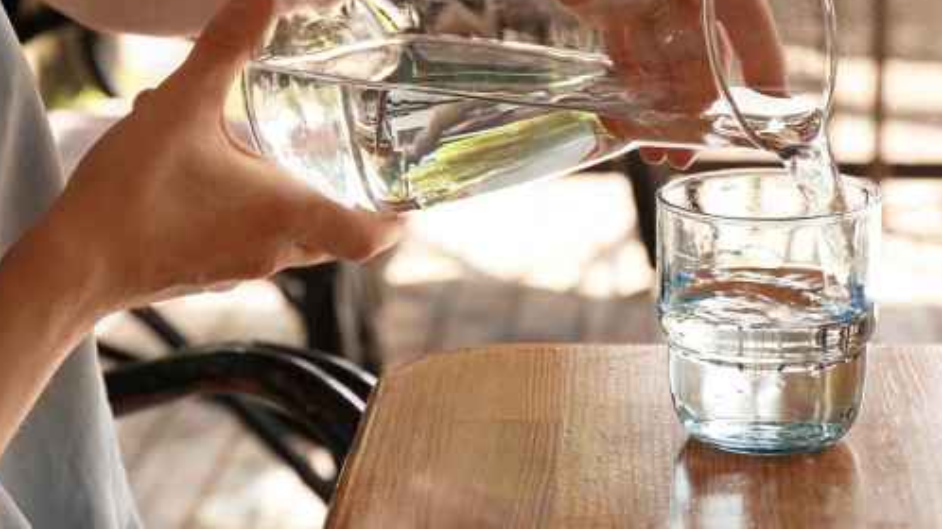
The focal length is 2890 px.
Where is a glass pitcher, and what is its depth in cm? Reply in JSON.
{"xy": [532, 61], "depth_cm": 108.9}
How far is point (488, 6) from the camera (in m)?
1.098
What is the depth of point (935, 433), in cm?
113.2
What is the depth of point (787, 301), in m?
1.127
